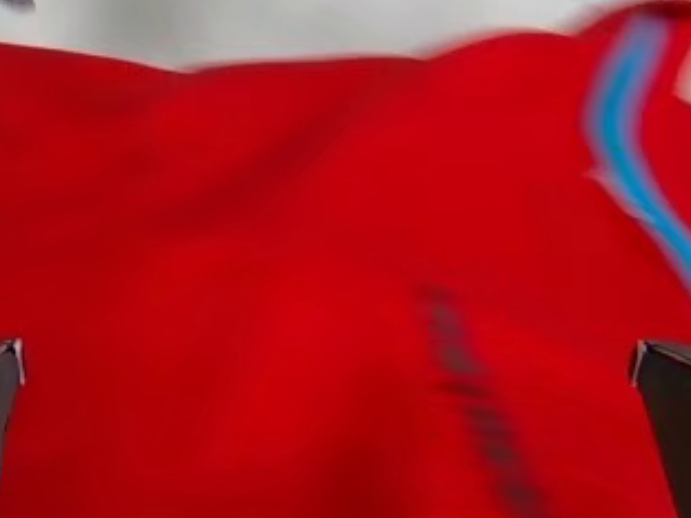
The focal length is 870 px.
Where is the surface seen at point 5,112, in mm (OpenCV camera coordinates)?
(-86, -37, 214)

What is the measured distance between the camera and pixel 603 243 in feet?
0.759

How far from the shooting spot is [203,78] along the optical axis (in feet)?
0.787

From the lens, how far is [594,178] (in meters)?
0.246

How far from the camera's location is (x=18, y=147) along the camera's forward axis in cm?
20.7

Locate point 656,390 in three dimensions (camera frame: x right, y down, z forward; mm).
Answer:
(35, 15, 100)

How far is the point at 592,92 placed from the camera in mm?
270

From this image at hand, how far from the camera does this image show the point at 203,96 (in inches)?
9.21

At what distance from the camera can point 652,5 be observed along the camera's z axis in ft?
1.013

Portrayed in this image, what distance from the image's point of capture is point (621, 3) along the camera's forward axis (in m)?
0.315

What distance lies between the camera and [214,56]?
254 mm
